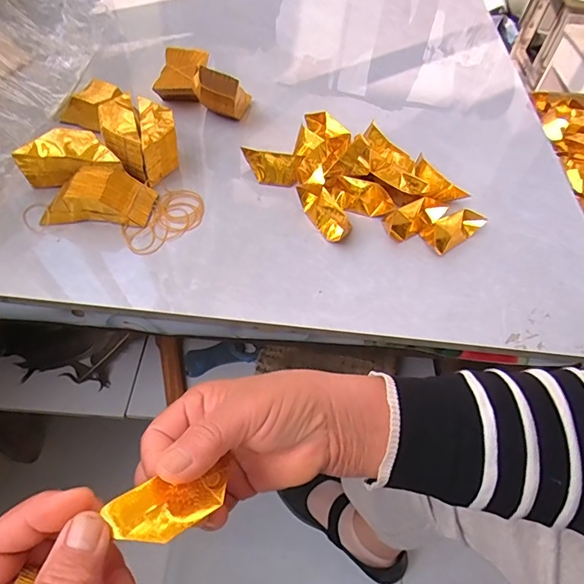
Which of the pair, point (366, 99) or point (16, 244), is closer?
point (16, 244)

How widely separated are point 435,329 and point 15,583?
302mm

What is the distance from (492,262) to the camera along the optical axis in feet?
1.372

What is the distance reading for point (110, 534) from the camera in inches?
7.81

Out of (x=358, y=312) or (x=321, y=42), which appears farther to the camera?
(x=321, y=42)

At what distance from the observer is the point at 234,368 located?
57.0 centimetres

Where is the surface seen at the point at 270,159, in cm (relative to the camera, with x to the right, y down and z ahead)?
(-2.1, -13.1, 44.9)

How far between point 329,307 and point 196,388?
0.138 metres

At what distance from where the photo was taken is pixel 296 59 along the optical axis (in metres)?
0.625

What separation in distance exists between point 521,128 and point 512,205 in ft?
0.584

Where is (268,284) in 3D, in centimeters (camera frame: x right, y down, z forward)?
(-2.0, -0.6, 37.8)

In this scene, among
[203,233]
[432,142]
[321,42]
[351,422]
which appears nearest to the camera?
[351,422]

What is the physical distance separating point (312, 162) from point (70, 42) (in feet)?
0.964

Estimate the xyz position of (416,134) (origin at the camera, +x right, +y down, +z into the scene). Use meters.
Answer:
(0.146, -0.185, 0.534)

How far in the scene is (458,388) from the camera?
1.023ft

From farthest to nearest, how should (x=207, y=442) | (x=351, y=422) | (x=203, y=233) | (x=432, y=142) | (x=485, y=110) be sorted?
(x=485, y=110) > (x=432, y=142) > (x=203, y=233) > (x=351, y=422) > (x=207, y=442)

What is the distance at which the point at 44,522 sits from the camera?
193 mm

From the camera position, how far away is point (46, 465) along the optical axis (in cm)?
76.3

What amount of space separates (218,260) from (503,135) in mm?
399

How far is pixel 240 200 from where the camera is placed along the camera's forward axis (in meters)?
0.438

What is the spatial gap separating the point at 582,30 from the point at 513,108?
1.027m

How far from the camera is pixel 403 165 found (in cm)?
45.2

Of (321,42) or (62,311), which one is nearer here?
(62,311)
